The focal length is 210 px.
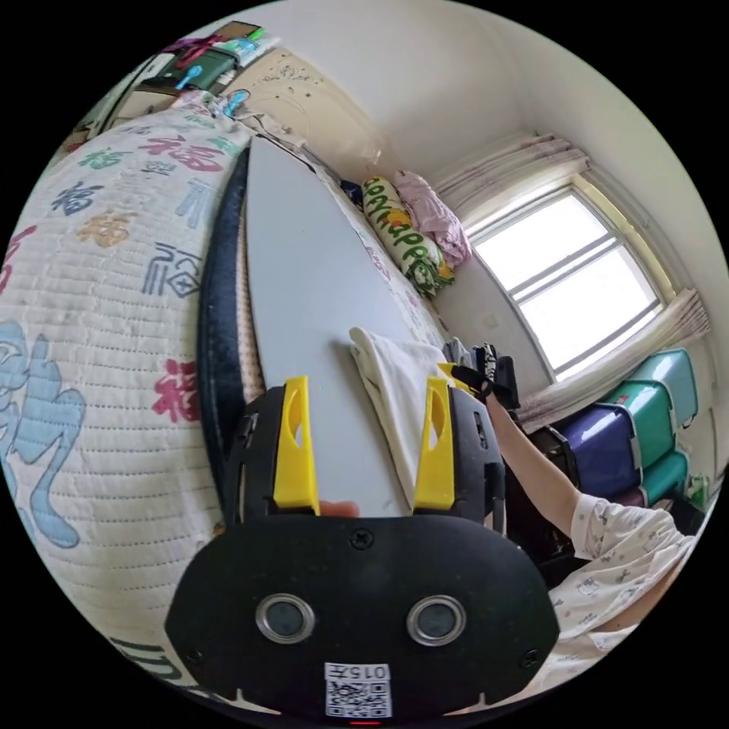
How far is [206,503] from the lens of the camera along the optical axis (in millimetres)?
121

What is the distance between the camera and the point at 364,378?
0.348m

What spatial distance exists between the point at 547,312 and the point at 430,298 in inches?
53.99

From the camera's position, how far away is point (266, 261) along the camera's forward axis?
30.6 cm

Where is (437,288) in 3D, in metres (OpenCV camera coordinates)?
(0.773, -0.928, 2.180)

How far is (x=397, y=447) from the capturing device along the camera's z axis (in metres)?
0.288

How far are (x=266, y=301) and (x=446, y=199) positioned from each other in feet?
9.620

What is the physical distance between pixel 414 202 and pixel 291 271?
1947mm

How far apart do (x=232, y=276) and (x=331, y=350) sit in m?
0.186

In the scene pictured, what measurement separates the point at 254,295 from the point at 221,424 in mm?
179

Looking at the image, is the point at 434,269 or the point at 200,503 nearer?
the point at 200,503

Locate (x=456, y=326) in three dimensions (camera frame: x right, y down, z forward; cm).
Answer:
(93.1, -48.0, 209.0)

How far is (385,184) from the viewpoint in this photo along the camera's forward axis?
5.673 feet

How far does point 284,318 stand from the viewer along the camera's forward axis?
28.4 cm

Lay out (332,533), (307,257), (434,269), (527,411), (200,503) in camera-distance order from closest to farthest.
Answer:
(332,533) → (200,503) → (307,257) → (527,411) → (434,269)

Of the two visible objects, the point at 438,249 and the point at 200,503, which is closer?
the point at 200,503

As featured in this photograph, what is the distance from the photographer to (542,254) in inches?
70.85

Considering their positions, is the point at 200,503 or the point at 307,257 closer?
the point at 200,503

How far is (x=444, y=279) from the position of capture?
6.506ft

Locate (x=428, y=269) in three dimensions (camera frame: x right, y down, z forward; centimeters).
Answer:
(55.0, -92.4, 175.8)

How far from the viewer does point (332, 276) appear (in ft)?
1.534

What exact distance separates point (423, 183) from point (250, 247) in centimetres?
222.7

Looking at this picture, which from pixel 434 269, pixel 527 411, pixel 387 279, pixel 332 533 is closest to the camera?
pixel 332 533
